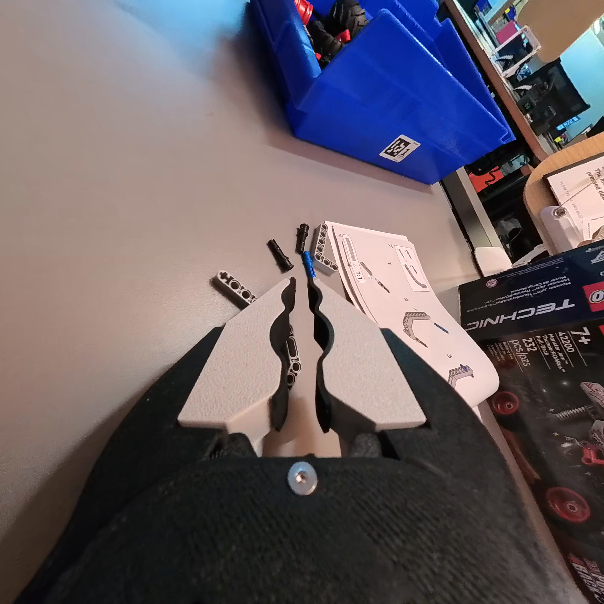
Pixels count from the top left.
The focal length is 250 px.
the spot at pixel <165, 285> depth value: 13 centimeters
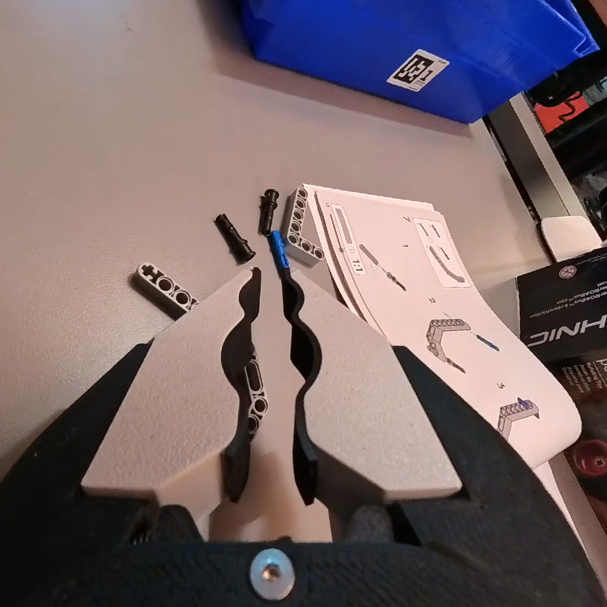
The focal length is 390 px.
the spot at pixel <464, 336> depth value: 25 centimeters
